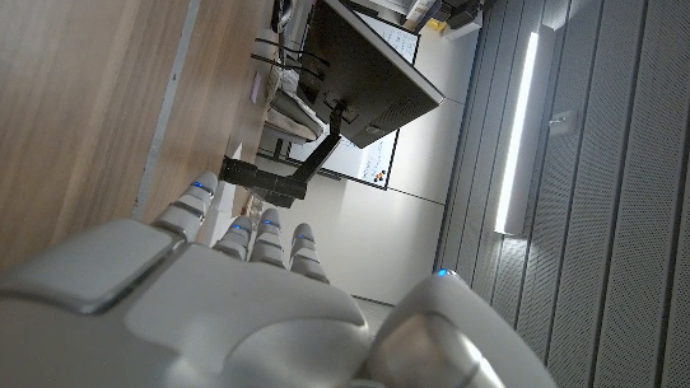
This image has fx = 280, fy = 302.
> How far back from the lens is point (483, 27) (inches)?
Around 104.0 in
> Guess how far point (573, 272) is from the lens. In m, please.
Around 1.435 m
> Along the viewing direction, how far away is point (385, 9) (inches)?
Around 91.3 in
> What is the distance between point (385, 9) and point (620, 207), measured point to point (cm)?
Around 195.8 cm
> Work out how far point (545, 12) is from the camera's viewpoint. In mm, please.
Around 1999 mm
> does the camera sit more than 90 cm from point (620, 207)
Yes
